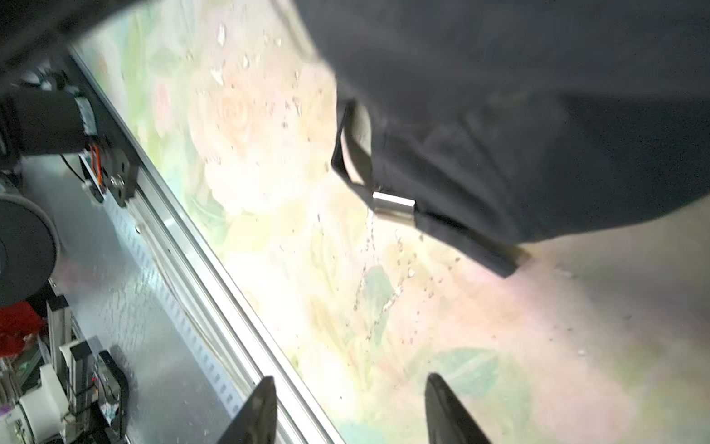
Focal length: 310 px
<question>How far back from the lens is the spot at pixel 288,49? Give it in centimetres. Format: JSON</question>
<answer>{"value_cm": 17.3}</answer>
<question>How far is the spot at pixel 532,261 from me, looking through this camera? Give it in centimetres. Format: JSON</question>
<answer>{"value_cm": 13.0}</answer>
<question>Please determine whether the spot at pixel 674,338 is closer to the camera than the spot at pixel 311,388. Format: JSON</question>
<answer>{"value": true}</answer>
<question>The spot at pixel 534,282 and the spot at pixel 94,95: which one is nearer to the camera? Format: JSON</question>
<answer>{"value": "spot at pixel 534,282"}</answer>
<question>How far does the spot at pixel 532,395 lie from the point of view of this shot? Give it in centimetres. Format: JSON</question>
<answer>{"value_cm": 14.2}</answer>
